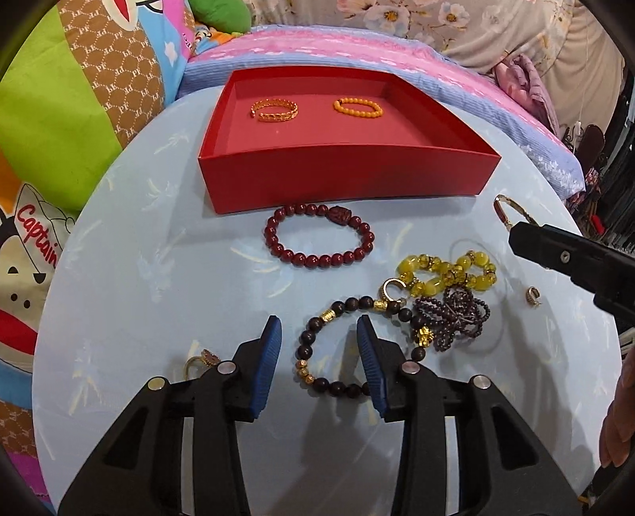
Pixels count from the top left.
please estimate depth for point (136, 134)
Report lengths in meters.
Somewhere near 0.24 meters.
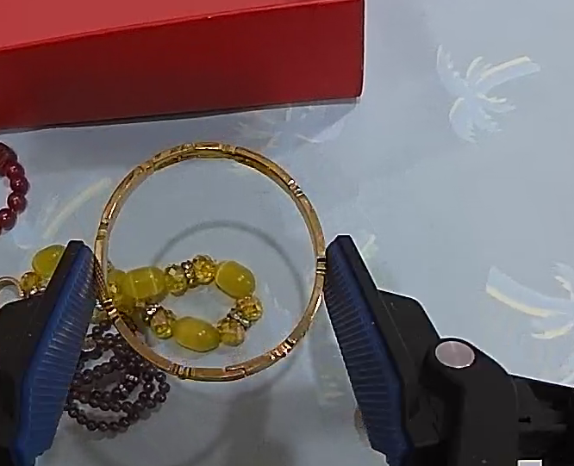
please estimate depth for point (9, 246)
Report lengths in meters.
Somewhere near 0.19 meters.
